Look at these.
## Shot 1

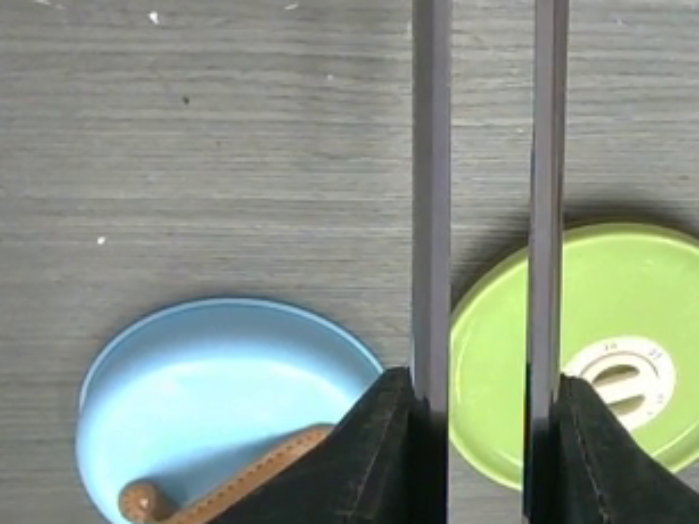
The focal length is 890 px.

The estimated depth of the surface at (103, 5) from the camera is 25.2 centimetres.
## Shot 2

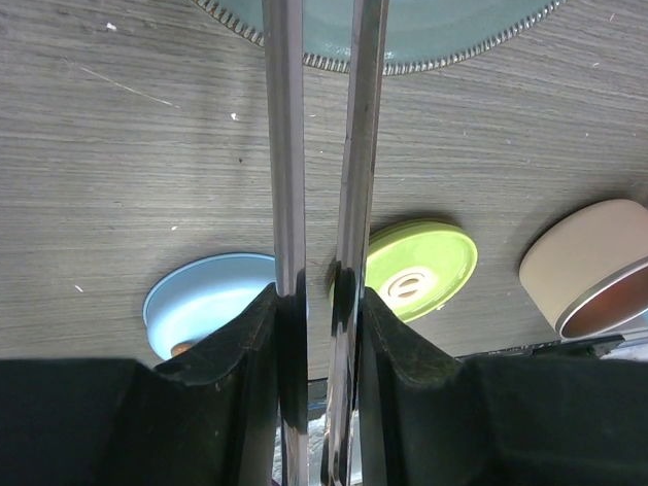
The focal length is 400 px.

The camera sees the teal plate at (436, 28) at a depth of 15.7 centimetres.
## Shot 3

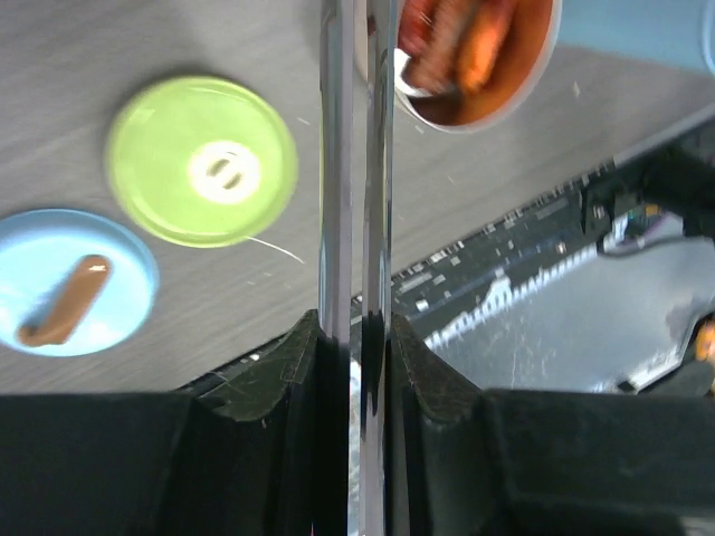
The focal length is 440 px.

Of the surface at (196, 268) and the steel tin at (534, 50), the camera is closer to the steel tin at (534, 50).
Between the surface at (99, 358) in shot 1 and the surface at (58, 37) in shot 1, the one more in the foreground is the surface at (58, 37) in shot 1.
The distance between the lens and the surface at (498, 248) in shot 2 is 33.3 centimetres.
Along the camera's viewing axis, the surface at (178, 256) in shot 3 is 32.4 centimetres out.
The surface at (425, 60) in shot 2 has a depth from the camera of 16.3 centimetres.
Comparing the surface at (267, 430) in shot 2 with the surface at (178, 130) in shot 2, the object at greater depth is the surface at (178, 130) in shot 2.
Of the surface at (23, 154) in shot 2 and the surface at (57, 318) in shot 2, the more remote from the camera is the surface at (57, 318) in shot 2.
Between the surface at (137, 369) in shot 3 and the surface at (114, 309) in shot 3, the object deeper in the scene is the surface at (137, 369) in shot 3.
